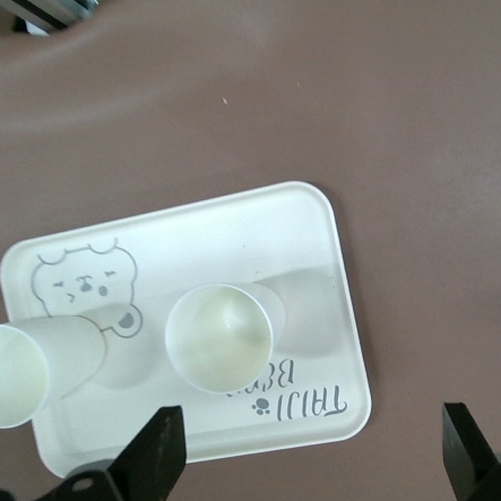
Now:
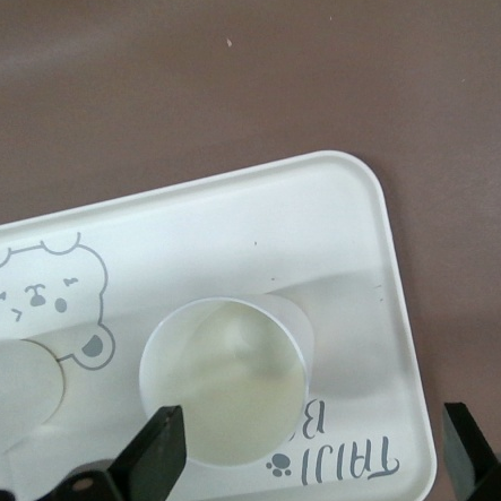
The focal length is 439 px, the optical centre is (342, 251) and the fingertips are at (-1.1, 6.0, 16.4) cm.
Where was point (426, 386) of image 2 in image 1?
[365, 350]
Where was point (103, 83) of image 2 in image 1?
[134, 129]
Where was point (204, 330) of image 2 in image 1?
[207, 307]
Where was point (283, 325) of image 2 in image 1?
[261, 305]
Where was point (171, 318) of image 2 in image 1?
[183, 299]
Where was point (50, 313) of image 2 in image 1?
[95, 297]
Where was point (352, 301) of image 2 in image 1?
[312, 288]
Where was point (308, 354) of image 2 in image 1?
[279, 324]
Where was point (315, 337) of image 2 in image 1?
[286, 313]
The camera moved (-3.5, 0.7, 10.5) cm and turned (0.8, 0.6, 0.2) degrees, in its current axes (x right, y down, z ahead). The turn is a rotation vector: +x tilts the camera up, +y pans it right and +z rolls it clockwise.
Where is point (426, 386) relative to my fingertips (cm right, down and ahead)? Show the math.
Match in image 1: (365, 350)
Lens distortion: small
Corrected for the turn = (365, 350) rotated by (-0.8, -0.6, -0.2) degrees = (361, 356)
Parallax in x = 361 − 426 = -65 px
Pixels from centre = 361 − 342 = 19 px
Depth = (focal length × move right − pixels from centre × move ahead) / parallax = (439 × (-3.5) − 19 × 10.5) / (-65) = (-1536.5 − 199.5) / (-65) = -1736 / (-65) = 26.7 cm
Right of the camera = (x − centre x) × depth / focal length = (426 − 342) × 26.7 / 439 = 5.1 cm
Down from the camera = (y − centre y) × depth / focal length = (386 − 251) × 26.7 / 439 = 8.2 cm
Offset = (right, down, depth) − fingertips = (5.1, 8.2, 26.7) − (-1.1, 6.0, 16.4) = (6.2, 2.2, 10.3) cm
Between the fingers? no
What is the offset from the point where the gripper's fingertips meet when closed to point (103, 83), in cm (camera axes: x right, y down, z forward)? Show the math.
Match in image 1: (134, 129)
Lens distortion: small
Corrected for the turn = (134, 129) rotated by (-0.8, -0.6, -0.2) degrees = (129, 136)
Parallax in y = 136 − 83 = 53 px
Pixels from centre = 136 − 251 = -115 px
Depth = (focal length × move down − pixels from centre × move ahead) / parallax = (439 × 0.7 − (-115) × 10.5) / 53 = (307.3 − (-1207.5)) / 53 = 1514.8 / 53 = 28.6 cm
Right of the camera ≈ -15.7 cm
Down from the camera ≈ -11.2 cm
Offset = (right, down, depth) − fingertips = (-15.7, -11.2, 28.6) − (-1.1, 6.0, 16.4) = (-14.6, -17.2, 12.2) cm
Between the fingers? no
